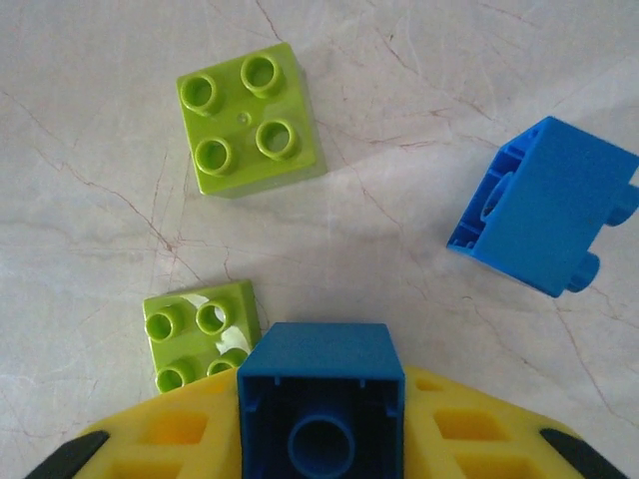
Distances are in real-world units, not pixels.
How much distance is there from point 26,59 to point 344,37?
106 mm

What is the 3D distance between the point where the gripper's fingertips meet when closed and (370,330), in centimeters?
2.0

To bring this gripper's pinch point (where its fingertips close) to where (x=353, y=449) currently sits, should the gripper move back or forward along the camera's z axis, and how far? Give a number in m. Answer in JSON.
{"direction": "back", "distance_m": 0.021}

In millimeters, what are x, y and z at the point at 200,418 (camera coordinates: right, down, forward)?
(-21, 32, 70)

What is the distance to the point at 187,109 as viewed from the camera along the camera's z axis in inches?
3.91

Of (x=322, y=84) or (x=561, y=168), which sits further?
(x=322, y=84)

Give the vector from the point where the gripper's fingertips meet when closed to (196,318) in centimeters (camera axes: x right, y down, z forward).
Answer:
(-3.4, -1.4, 1.4)

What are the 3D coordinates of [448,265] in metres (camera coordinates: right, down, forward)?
(0.038, 0.007, 0.110)

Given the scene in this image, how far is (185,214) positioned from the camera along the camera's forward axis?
0.122m

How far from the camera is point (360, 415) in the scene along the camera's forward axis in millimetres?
78

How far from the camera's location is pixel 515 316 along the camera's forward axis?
0.353ft

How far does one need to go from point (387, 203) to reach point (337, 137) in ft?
0.079

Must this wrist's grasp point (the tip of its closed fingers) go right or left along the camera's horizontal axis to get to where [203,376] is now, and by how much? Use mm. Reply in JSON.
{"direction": "left", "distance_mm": 34}

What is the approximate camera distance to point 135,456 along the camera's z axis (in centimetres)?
5.7

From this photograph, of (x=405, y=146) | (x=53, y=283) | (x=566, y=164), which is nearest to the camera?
(x=566, y=164)

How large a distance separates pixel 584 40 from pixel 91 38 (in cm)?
14.5

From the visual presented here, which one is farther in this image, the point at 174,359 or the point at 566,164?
the point at 174,359

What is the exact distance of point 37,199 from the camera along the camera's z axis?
131 millimetres

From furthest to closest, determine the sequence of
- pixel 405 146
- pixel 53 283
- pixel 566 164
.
1. pixel 53 283
2. pixel 405 146
3. pixel 566 164

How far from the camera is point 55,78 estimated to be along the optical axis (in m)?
0.128

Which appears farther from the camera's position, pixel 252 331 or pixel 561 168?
pixel 252 331

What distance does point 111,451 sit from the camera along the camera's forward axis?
0.190 feet

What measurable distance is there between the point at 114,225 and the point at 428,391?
0.106 metres

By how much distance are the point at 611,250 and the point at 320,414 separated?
0.290ft

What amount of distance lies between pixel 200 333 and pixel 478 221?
0.084m

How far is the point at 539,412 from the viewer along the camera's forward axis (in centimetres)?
10.7

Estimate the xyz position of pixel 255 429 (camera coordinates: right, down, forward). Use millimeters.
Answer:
(-11, 34, 71)
